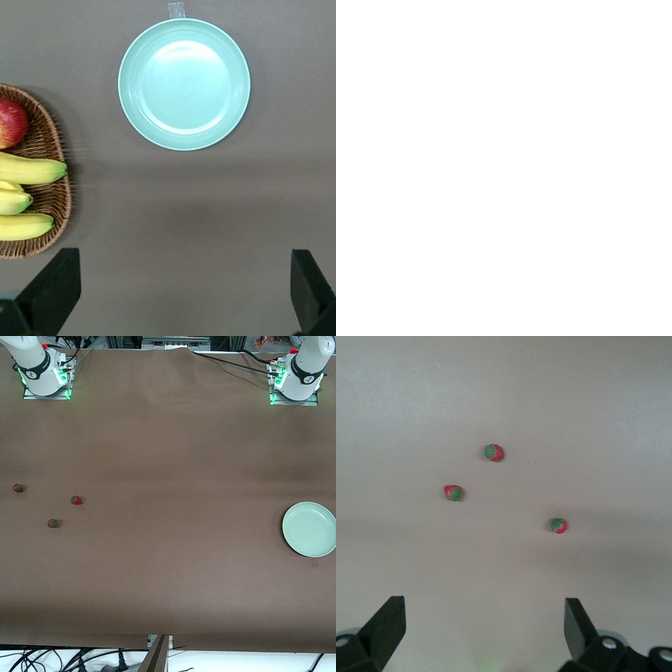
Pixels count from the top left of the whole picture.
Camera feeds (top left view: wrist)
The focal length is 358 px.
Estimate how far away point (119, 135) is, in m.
0.571
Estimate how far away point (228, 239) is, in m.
0.583
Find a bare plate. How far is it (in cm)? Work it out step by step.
Position in the image: (185, 84)
Endpoints: (136, 37), (231, 132)
Apparent span = √((231 − 136)² + (132 − 37)²) = 134 px
Real span ≈ 20.0 cm
Distance from the camera = focal length × real span / apparent span = 358 × 20.0 / 134 = 53.4 cm
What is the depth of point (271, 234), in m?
0.580
